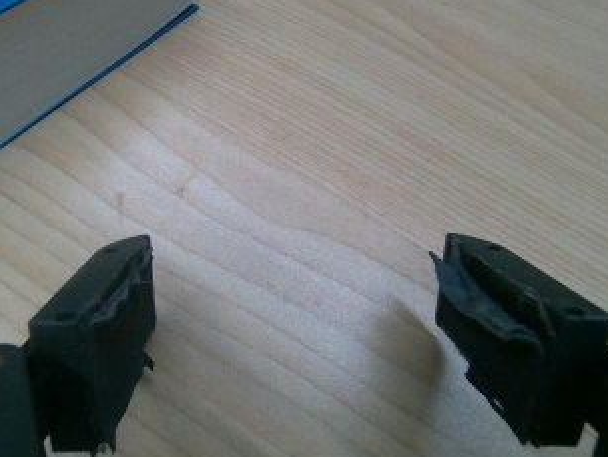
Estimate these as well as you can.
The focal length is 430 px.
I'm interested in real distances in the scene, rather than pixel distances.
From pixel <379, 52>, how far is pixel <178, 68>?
Approximately 75 mm.
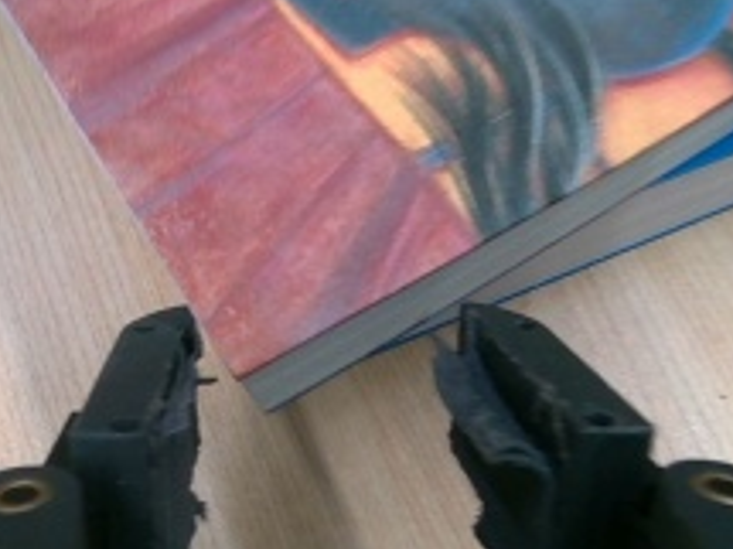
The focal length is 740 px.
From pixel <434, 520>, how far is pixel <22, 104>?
Approximately 125 mm.
